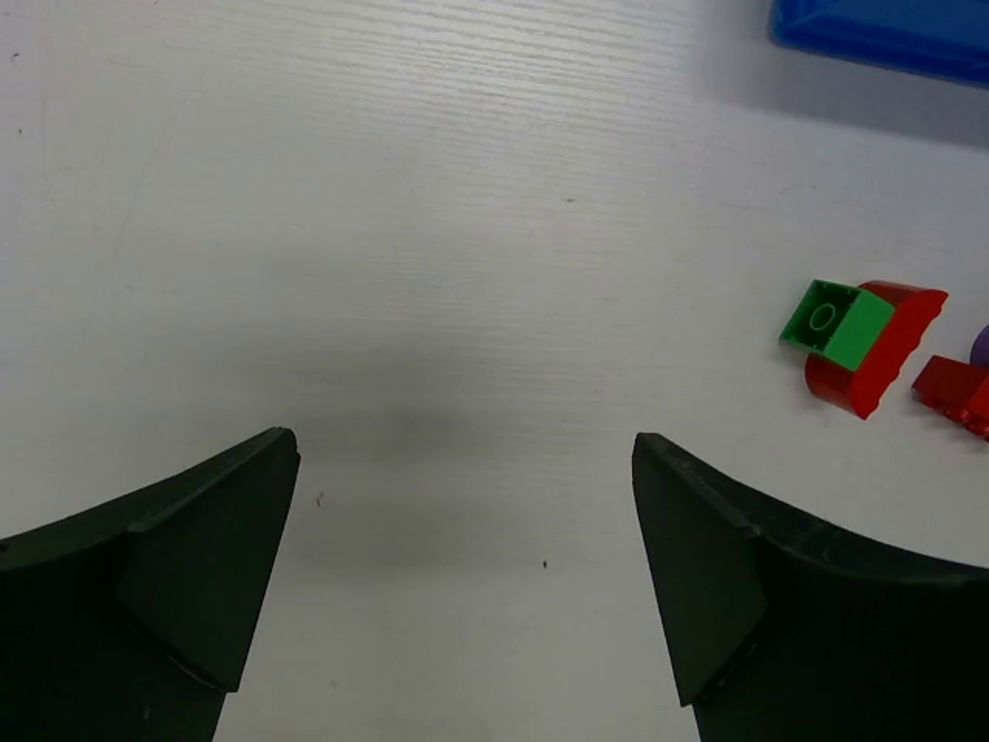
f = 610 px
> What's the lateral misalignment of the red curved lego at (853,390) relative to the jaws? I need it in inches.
Right by 6.6 inches.
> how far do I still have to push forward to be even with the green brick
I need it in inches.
Approximately 4.0 inches.
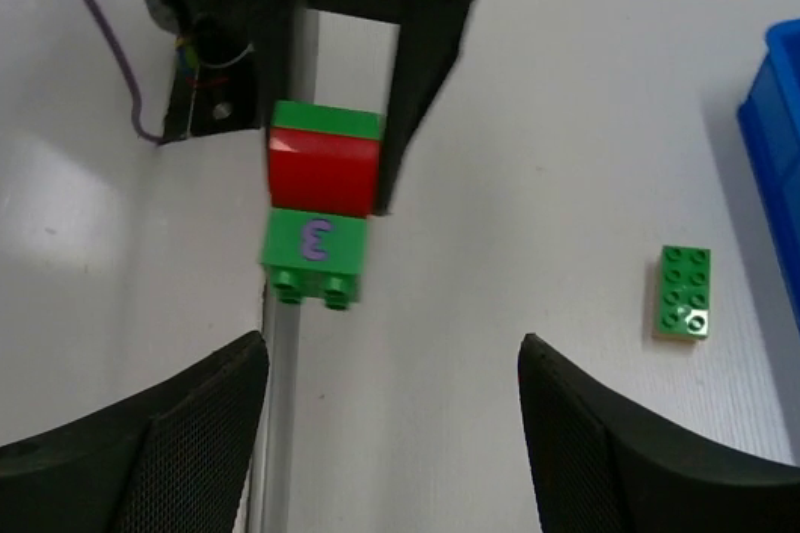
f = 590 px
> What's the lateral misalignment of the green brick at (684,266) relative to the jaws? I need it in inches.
Right by 7.5 inches.
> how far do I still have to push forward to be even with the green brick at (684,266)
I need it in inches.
Approximately 7.3 inches.
